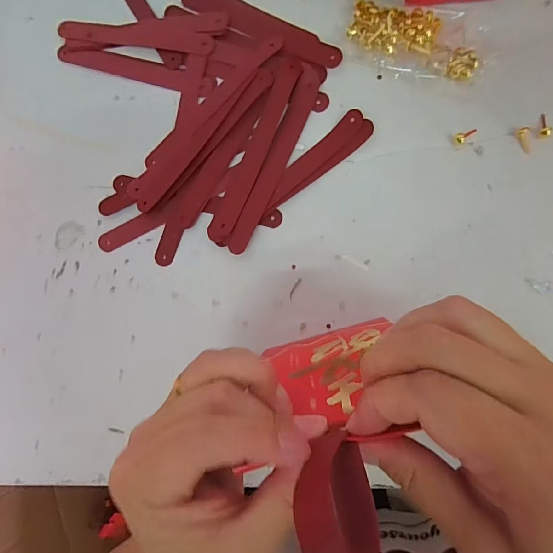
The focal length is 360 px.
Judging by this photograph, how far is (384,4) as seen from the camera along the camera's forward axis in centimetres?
23.5

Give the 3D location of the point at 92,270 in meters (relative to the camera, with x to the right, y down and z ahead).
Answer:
(-0.141, -0.004, 0.273)

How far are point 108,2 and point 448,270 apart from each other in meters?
0.32

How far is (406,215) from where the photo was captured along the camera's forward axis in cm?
23.9

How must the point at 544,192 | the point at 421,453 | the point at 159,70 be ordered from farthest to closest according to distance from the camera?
the point at 159,70
the point at 544,192
the point at 421,453

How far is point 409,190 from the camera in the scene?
238 millimetres

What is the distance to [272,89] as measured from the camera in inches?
9.87

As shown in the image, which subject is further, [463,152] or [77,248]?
[77,248]

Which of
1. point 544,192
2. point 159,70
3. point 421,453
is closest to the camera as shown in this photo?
point 421,453

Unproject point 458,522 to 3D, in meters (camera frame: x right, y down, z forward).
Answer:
(0.061, 0.082, 0.119)

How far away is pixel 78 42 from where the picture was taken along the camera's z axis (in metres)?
0.28

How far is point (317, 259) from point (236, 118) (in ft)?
0.38

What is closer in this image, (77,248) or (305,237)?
(305,237)

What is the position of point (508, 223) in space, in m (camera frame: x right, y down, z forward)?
(0.148, -0.034, 0.228)

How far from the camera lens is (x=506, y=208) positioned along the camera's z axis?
22.8cm

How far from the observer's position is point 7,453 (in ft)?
0.93

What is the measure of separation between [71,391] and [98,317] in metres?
0.06

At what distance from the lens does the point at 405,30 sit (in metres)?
0.23

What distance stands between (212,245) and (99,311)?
10.1 cm

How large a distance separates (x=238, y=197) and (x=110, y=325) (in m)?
0.14

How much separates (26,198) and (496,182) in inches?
13.49

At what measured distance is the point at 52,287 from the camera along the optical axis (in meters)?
0.28

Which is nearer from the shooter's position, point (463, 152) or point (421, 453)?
point (421, 453)
